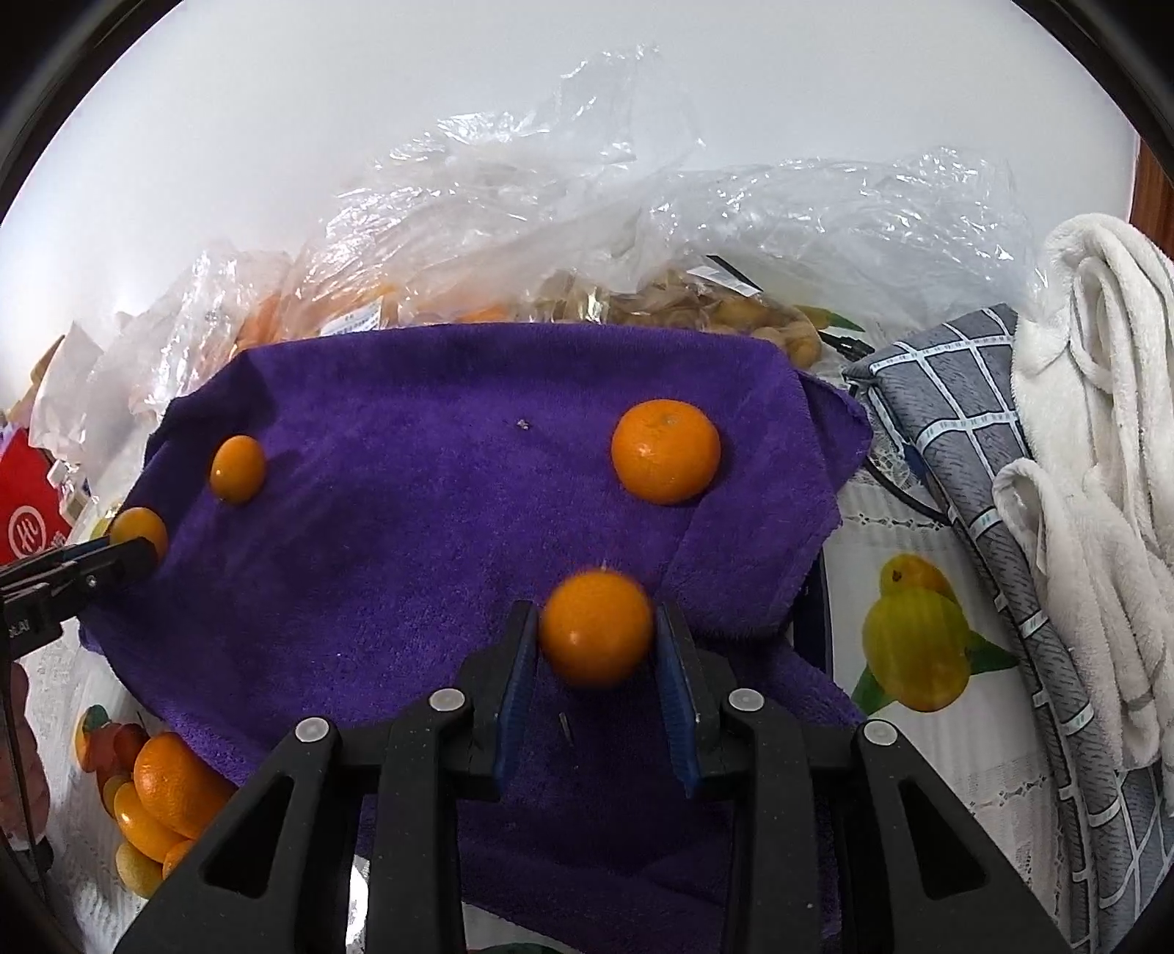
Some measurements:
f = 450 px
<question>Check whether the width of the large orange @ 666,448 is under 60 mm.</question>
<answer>Yes.</answer>
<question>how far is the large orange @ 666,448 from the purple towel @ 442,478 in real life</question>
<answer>94 mm.</answer>
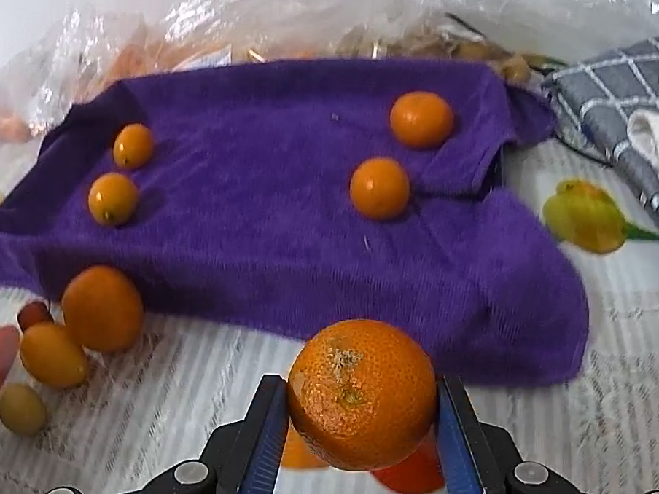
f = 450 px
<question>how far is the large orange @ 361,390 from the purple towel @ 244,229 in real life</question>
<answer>163 mm.</answer>
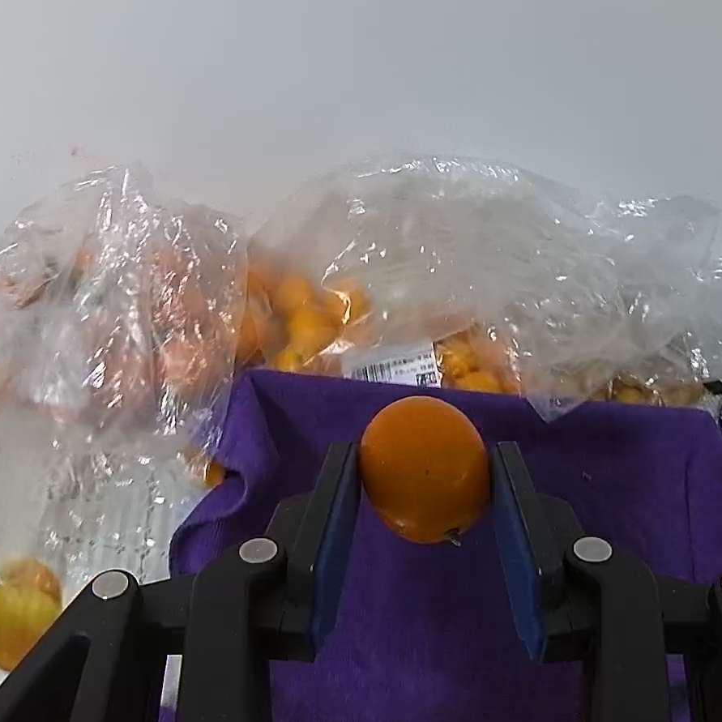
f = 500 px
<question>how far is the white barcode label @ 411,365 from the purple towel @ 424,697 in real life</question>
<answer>186 mm.</answer>
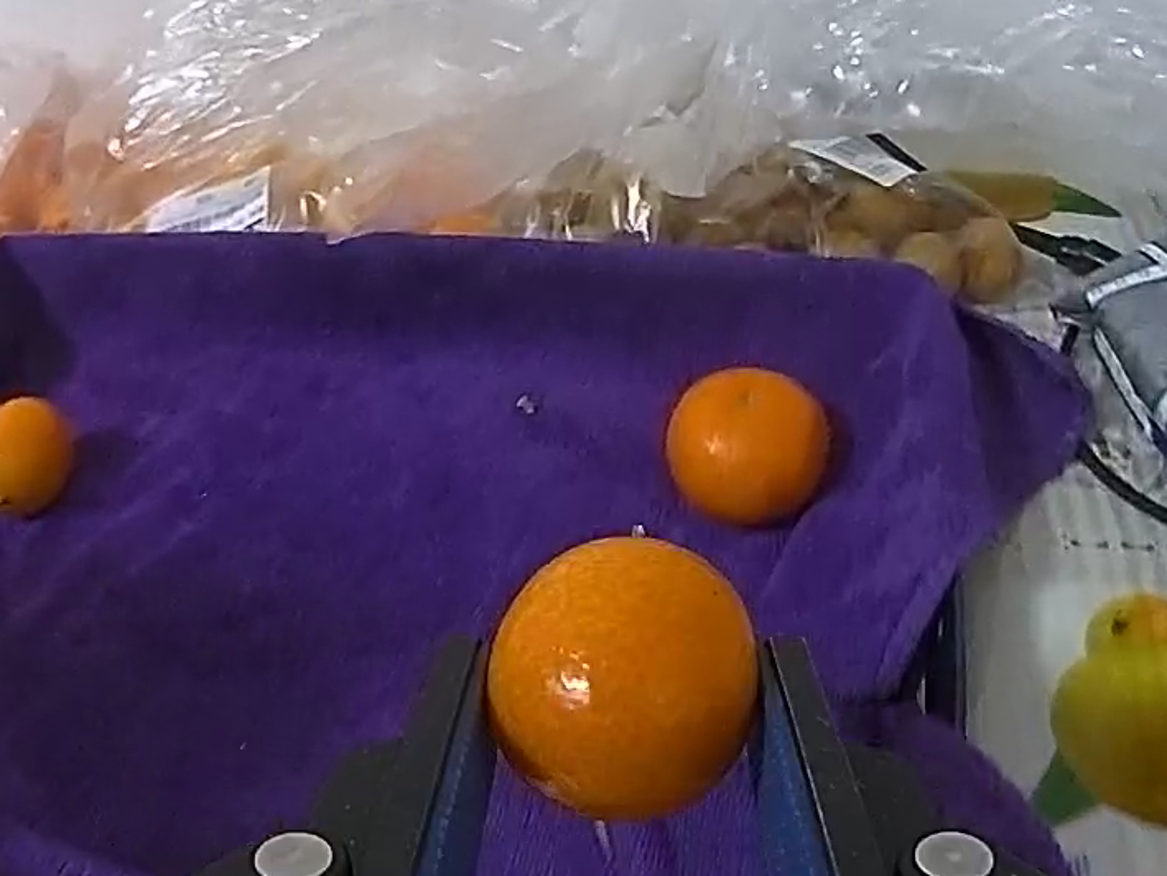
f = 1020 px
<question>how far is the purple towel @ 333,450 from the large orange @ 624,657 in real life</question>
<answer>196 mm.</answer>
